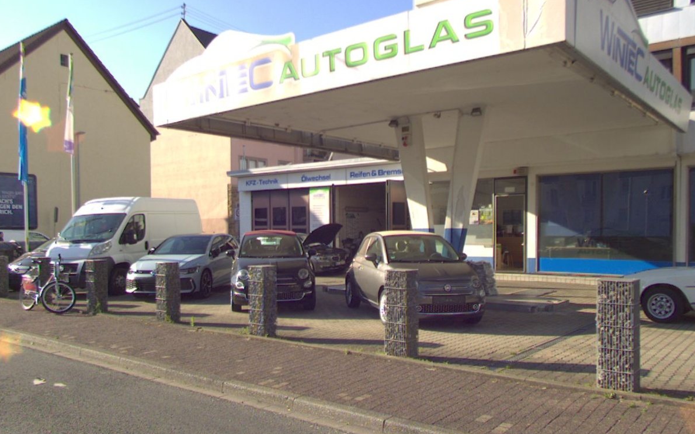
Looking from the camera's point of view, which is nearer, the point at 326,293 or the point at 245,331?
the point at 245,331

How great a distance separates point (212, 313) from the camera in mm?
10670

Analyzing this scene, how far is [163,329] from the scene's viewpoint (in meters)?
9.00

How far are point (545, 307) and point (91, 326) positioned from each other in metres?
8.10

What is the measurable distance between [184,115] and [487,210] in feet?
34.5

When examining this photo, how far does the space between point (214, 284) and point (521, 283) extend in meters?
8.32

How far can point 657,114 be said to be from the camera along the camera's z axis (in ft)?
40.2

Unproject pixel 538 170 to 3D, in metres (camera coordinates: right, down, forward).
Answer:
(5.47, -1.30, 17.32)

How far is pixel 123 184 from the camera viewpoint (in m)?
34.5

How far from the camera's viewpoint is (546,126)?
14.9 meters

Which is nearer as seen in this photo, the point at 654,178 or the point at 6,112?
the point at 654,178

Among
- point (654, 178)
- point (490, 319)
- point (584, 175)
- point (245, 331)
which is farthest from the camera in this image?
point (584, 175)

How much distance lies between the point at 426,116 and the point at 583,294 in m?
5.37

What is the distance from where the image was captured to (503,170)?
58.8 ft

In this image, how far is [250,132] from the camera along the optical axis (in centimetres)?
1361

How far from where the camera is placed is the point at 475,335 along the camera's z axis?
830cm

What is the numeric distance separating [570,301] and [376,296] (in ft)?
13.5

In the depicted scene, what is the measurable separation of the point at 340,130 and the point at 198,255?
4.68 meters

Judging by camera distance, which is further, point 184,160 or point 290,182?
point 184,160

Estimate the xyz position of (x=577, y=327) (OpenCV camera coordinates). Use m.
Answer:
(3.48, 1.64, 9.07)

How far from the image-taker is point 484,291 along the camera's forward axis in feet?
29.8

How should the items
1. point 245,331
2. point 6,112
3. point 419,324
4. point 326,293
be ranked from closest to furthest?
1. point 419,324
2. point 245,331
3. point 326,293
4. point 6,112

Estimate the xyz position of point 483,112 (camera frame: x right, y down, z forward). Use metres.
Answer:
(2.73, -2.06, 12.14)
